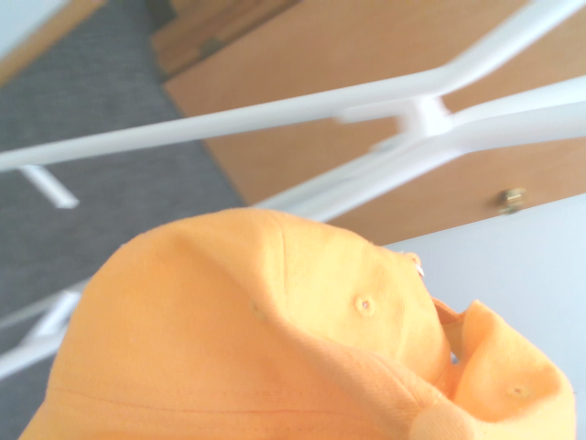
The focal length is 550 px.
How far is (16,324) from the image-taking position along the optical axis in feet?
4.561

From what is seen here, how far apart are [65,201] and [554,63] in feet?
4.299

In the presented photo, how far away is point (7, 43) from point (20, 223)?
0.747m

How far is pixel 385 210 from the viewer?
2052mm

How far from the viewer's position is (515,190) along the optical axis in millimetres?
1828

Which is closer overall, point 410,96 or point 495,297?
point 410,96

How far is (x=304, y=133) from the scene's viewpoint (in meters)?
1.829

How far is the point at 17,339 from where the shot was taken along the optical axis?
54.25 inches

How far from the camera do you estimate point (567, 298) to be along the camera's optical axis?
171.3 cm

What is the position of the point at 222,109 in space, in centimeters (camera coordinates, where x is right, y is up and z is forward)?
(-23.5, 34.3, 181.1)

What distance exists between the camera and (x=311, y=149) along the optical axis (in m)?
1.861

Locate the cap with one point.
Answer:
(276,348)

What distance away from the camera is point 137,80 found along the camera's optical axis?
1781 millimetres

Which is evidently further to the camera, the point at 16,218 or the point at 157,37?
the point at 157,37

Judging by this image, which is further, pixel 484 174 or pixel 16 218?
pixel 484 174

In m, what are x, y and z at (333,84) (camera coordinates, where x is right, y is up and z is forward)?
(0.115, 0.379, 1.623)

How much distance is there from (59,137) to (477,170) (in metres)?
1.279

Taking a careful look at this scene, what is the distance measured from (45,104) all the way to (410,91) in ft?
4.559
